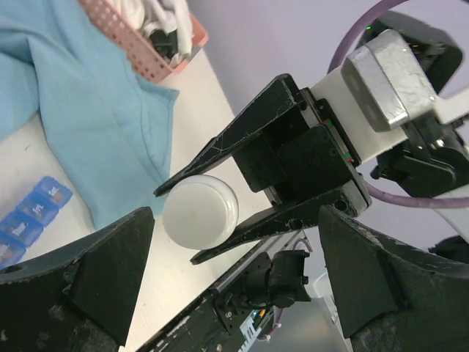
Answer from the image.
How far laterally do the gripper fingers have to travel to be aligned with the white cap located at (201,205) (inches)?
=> left by 0.8 in
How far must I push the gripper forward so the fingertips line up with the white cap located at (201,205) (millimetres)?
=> 15 mm
